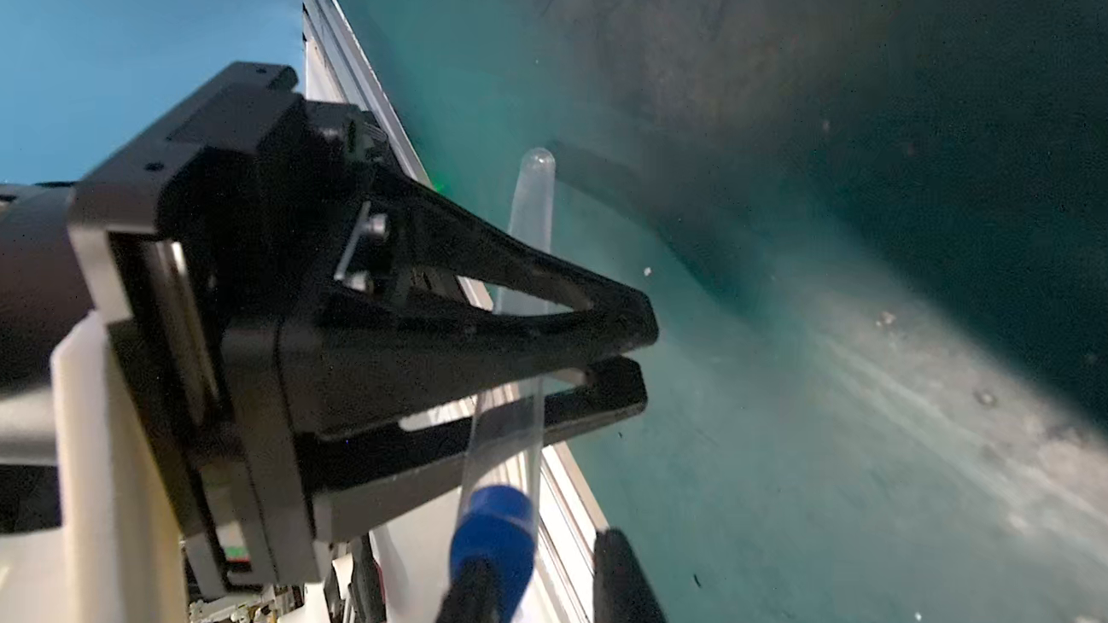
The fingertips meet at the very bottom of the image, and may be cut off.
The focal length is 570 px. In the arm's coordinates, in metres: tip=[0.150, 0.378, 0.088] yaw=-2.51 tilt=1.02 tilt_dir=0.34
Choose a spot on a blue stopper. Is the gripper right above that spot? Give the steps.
Blue stopper: pixel (493, 521)
Going straight down, the gripper lands at: (537, 574)
Error right in the image ~ -0.004 m
Error up in the image ~ 0.009 m
Image right, in the arm's axes = (cos(yaw), sin(yaw)) = (cos(-2.51), sin(-2.51)) = (-0.807, -0.590)
Image up, in the arm's axes = (-sin(yaw), cos(yaw)) = (0.590, -0.807)
Move = error right * image right + error up * image up = -0.004 * (-0.807, -0.590) + 0.009 * (0.590, -0.807) = (0.009, -0.005) m
Target = tip + move = (0.150, 0.378) + (0.009, -0.005) = (0.159, 0.373) m
Distance to move = sqrt(0.009**2 + (-0.005)**2) = 0.010 m
Lined up (within 0.02 m)? 0.010 < 0.02, so yes
